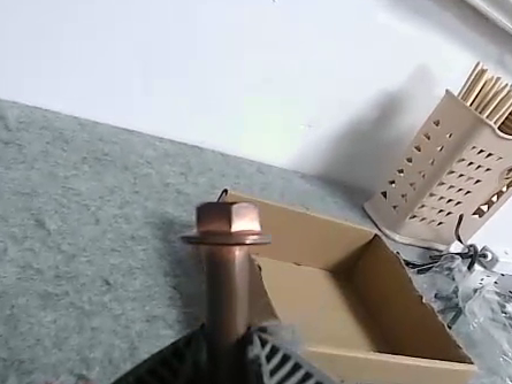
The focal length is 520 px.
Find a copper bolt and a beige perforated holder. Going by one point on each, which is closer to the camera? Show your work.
Copper bolt: pixel (227, 353), depth ~ 11.4 cm
Beige perforated holder: pixel (458, 166), depth ~ 54.2 cm
Comparison: 11.4 < 54.2
Closer: copper bolt
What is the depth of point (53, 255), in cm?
30.4
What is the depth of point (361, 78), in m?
0.570
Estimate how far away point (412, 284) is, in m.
0.400
